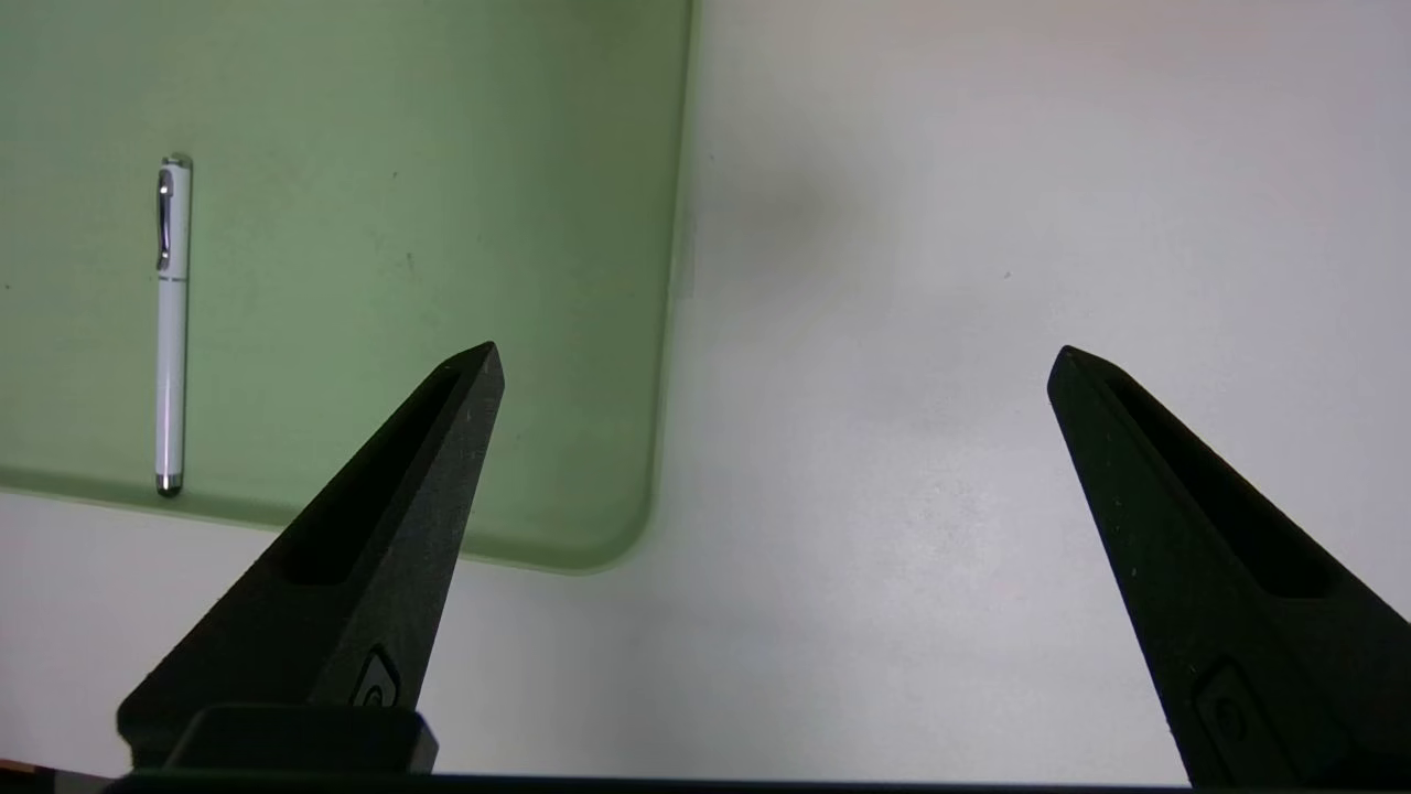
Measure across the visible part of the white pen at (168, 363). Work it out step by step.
Actual span ≈ 13.9 cm
Edges: (165, 495), (175, 156)
Apparent span = √((175 − 165)² + (495 − 156)²) = 339 px
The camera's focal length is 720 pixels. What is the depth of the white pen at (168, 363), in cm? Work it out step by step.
Depth = focal length × actual span / apparent span = 720 × 13.9 / 339 = 29.5 cm
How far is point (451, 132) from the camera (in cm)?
27.9
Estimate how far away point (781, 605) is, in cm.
28.4
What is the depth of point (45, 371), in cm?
30.1
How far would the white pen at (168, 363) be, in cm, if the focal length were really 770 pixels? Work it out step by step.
Depth = focal length × actual span / apparent span = 770 × 13.9 / 339 = 31.6 cm
